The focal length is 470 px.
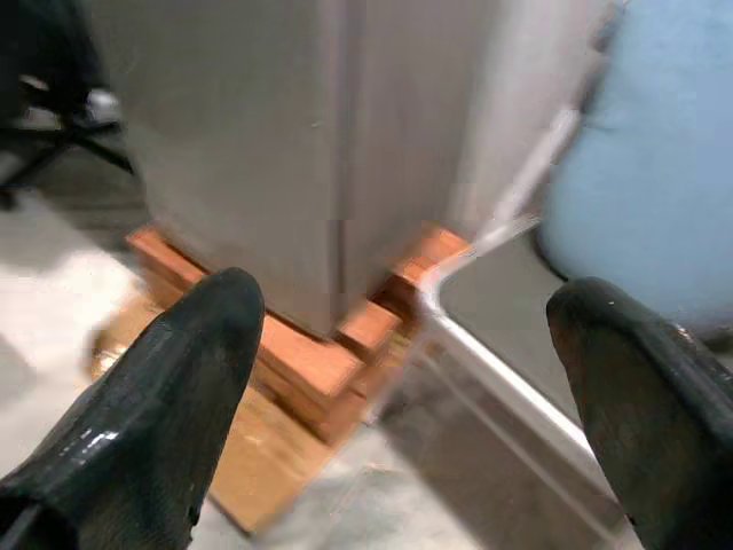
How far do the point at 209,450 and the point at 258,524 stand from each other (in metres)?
0.79

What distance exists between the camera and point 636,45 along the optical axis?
0.55m

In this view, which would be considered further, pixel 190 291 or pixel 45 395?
pixel 45 395

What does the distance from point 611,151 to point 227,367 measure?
617 millimetres

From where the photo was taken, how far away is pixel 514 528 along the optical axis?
2.621ft

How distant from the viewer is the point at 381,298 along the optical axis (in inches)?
36.48

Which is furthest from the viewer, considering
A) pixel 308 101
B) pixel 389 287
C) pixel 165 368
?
pixel 389 287

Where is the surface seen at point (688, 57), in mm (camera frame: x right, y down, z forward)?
(363, -238, 507)

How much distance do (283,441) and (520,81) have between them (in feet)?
2.57

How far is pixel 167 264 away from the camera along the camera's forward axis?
92.0cm

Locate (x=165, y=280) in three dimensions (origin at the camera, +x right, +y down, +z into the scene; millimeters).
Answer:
(-417, 20, 963)

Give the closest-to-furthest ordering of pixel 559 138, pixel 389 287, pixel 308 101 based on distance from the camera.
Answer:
pixel 308 101
pixel 559 138
pixel 389 287

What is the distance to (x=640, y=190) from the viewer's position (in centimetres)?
55.0

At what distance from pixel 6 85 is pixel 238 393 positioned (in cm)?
120.1

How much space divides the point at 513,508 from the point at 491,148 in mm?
670

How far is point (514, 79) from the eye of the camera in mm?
809

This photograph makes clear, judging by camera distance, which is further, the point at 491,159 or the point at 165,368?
the point at 491,159

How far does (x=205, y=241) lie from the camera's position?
82.1cm

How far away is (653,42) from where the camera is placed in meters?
0.53

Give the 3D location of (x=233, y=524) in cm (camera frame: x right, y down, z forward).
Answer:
(-22.2, 42.9, 77.5)

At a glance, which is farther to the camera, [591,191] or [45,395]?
[45,395]

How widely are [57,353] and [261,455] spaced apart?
0.52 m

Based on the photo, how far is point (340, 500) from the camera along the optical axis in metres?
0.81
